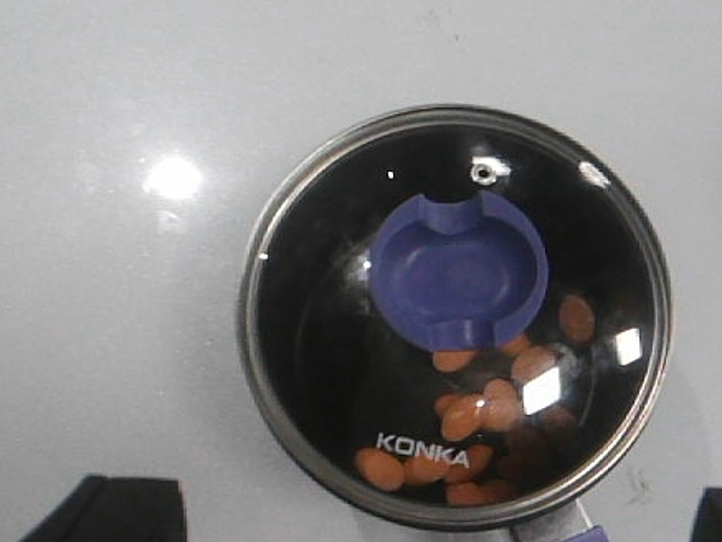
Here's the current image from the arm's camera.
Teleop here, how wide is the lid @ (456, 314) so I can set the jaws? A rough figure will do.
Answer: about 17 centimeters
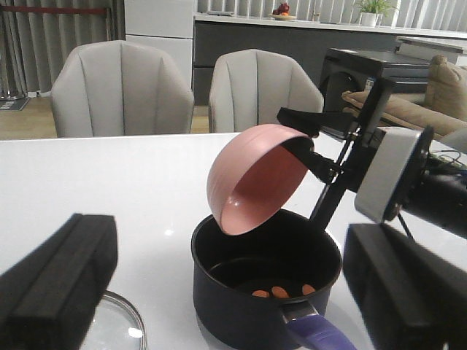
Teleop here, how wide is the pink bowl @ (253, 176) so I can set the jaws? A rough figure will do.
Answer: about 12 centimeters
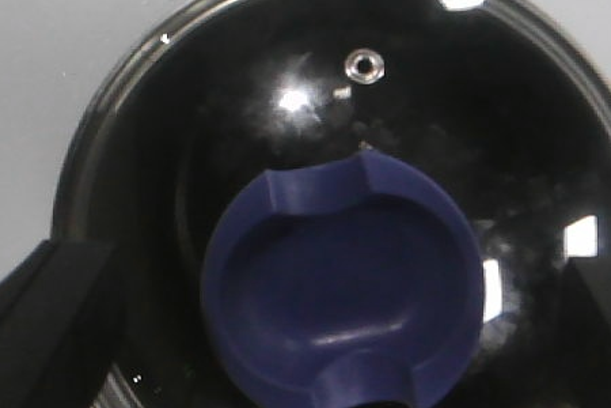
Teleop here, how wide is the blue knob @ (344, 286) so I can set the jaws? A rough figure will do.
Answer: about 6 centimeters
